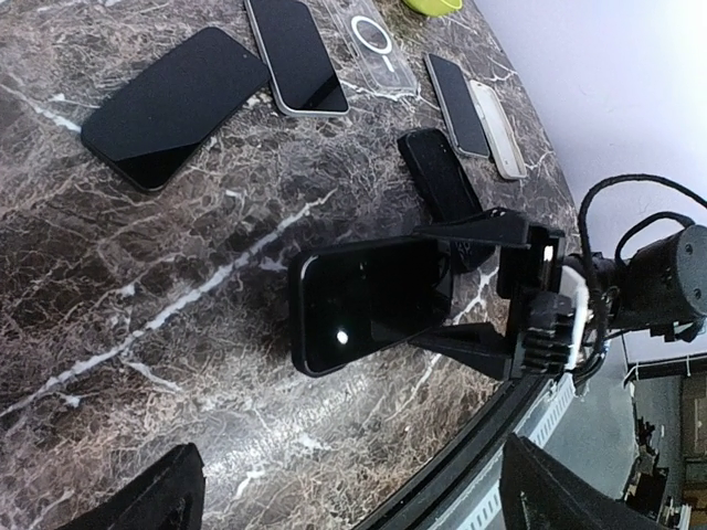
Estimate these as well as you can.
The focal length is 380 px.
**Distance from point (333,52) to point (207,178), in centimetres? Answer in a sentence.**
The actual distance between point (207,178) and point (333,52) is close to 19.9 cm.

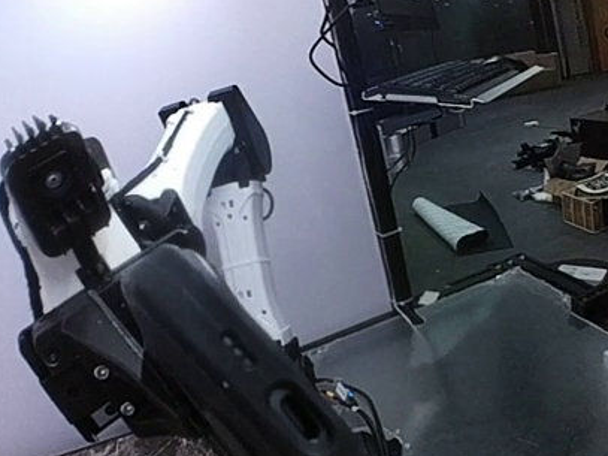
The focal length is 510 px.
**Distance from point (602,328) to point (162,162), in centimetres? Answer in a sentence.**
The actual distance between point (162,162) and point (602,328) is close to 63.8 cm.

